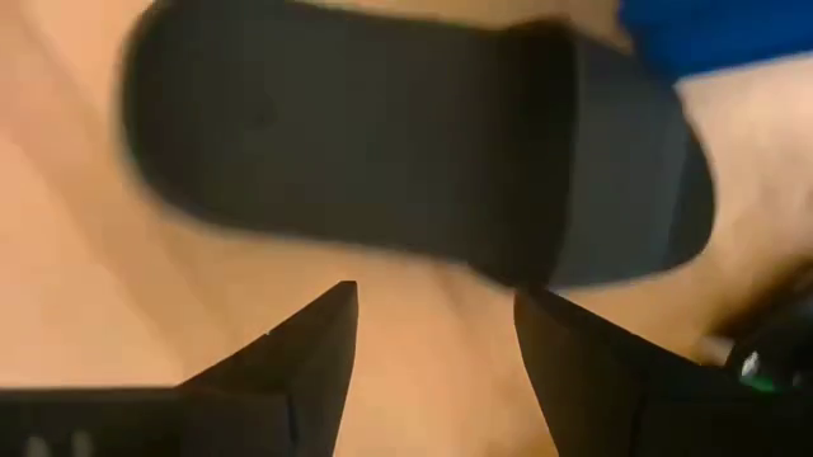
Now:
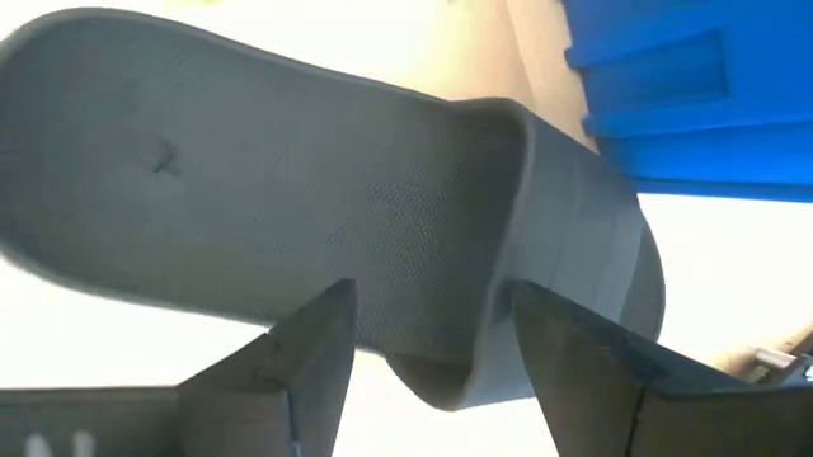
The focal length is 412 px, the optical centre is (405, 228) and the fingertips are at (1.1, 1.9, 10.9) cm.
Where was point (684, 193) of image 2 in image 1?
[724, 68]
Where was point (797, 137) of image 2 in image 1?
out of view
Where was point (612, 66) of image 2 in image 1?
out of view
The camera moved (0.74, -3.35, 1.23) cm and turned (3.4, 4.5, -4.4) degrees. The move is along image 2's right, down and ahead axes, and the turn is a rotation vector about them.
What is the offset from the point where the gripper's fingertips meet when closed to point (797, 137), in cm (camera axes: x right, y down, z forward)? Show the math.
Same point in image 1: out of view, so can't triangulate
Depth ~ 12.1 cm
Right of the camera ~ 11.7 cm
Down from the camera ~ -2.7 cm
Offset = (right, down, depth) - fingertips = (11.7, -2.7, 12.1) - (1.1, 1.9, 10.9) = (10.6, -4.6, 1.2) cm
If I closed now, would that point be between the fingertips? no
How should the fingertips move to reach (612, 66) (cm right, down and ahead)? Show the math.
Same point in image 1: out of view, so can't triangulate
Depth ~ 16.6 cm
Right of the camera ~ 8.5 cm
Down from the camera ~ -6.6 cm
Offset = (right, down, depth) - fingertips = (8.5, -6.6, 16.6) - (1.1, 1.9, 10.9) = (7.4, -8.5, 5.7) cm
If I closed now, would that point be between the fingertips? no
